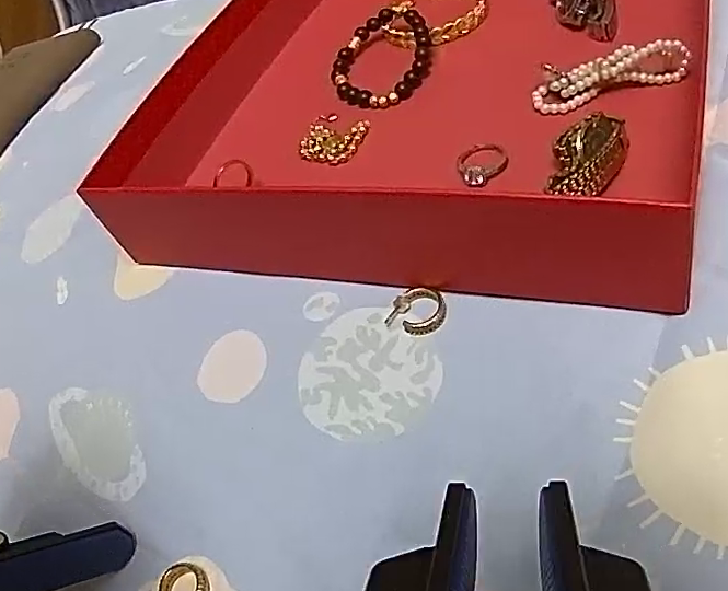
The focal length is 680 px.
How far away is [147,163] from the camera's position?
303 millimetres

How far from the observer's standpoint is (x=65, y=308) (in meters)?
0.311

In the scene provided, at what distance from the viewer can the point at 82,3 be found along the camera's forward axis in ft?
3.704

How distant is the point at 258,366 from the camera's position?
24.2cm

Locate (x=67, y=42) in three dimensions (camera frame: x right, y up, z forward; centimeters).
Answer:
(-26.5, 21.5, 51.7)

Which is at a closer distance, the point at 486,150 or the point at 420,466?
the point at 420,466

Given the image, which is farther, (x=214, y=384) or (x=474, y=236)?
(x=214, y=384)

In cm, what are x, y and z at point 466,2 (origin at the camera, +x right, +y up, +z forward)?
(5.1, 16.3, 34.8)

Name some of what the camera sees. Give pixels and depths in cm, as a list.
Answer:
- red tray (393,257): 22.7 cm

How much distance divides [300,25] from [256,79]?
54 millimetres

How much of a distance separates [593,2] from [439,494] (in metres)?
0.242

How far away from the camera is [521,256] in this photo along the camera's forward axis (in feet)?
0.659

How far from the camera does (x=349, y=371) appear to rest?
22.7 centimetres

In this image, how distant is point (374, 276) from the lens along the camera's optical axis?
241 mm

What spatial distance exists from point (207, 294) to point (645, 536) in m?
0.192

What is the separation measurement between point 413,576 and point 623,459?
0.346 ft

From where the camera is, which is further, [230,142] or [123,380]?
[230,142]

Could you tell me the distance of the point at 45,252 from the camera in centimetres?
35.0
